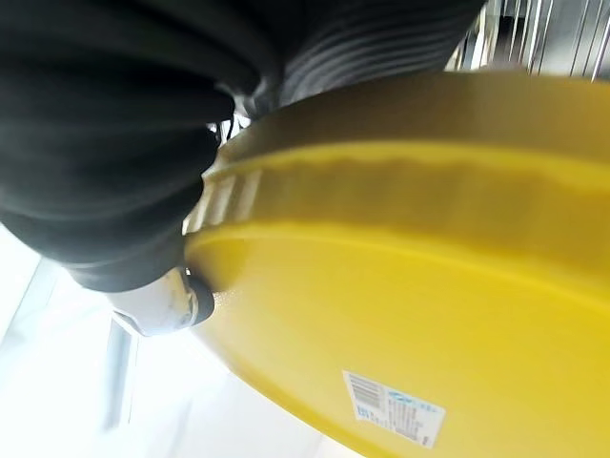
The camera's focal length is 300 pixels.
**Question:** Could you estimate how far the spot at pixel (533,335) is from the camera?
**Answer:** It's about 0.070 m away.

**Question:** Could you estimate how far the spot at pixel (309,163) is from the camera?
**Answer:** It's about 0.062 m away.

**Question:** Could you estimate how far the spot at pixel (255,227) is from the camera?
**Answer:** It's about 0.065 m away.

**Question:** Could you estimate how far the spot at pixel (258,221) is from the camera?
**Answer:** It's about 0.064 m away.

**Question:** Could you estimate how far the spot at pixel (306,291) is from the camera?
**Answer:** It's about 0.093 m away.

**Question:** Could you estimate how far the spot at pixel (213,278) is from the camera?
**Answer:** It's about 0.110 m away.

